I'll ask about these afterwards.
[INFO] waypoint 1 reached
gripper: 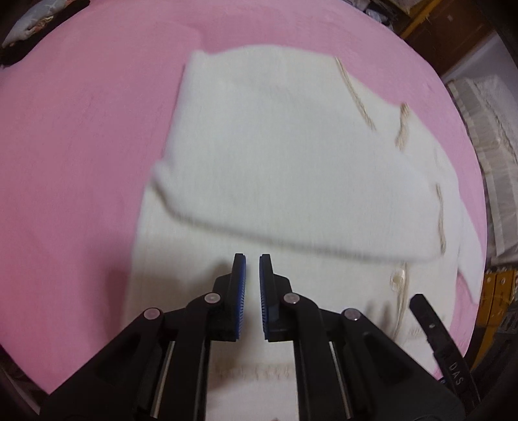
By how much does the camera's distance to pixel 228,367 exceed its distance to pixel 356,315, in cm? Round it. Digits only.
7
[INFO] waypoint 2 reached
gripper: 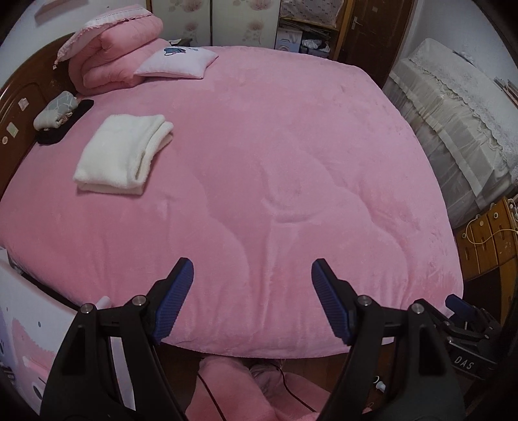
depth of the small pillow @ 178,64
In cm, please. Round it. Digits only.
84
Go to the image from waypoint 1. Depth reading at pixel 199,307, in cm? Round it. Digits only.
7
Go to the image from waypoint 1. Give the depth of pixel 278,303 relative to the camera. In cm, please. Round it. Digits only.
7
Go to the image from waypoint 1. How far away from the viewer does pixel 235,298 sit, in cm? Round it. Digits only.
8
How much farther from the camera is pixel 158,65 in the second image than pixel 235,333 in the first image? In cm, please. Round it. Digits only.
76
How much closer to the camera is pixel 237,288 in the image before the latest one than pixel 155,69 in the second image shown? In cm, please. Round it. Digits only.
74
